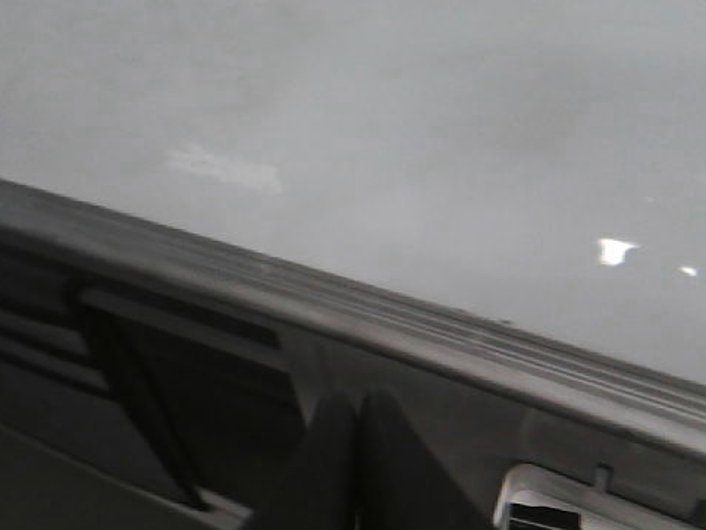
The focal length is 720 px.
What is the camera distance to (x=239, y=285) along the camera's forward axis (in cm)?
24.5

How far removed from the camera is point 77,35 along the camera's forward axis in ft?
0.885

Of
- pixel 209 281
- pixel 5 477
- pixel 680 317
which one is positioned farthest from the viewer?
pixel 5 477

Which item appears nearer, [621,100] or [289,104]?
[621,100]

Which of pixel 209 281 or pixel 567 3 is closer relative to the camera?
pixel 567 3

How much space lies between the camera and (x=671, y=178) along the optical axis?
7.54 inches

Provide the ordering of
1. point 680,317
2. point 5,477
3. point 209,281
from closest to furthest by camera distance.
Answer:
point 680,317 → point 209,281 → point 5,477

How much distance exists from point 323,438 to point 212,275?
0.160 m

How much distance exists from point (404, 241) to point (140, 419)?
1.199ft

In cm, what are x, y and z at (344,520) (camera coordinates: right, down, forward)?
(-0.1, 2.8, 7.9)

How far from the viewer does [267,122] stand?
242mm

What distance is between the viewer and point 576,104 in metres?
0.200

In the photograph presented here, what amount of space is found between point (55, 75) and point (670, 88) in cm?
21.6

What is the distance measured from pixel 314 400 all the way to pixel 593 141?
0.227 metres

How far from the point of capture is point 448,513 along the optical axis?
0.079 m

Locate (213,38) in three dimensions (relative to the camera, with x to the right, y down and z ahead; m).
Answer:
(-0.048, -0.078, 0.247)

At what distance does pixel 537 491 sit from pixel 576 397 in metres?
0.155

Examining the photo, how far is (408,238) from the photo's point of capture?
0.224 m

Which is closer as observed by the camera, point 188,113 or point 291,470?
point 291,470

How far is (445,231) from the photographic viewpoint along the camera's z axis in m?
0.218

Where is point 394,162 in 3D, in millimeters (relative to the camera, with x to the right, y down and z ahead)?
(13, -32, 224)

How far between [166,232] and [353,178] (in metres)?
0.075

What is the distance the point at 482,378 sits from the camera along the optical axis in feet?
0.686
